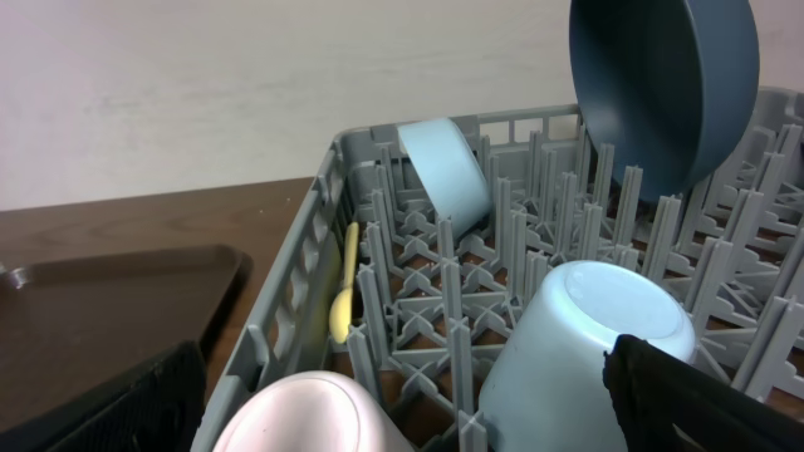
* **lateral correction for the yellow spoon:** Left: 45 millimeters.
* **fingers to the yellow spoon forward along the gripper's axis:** 192 millimeters.
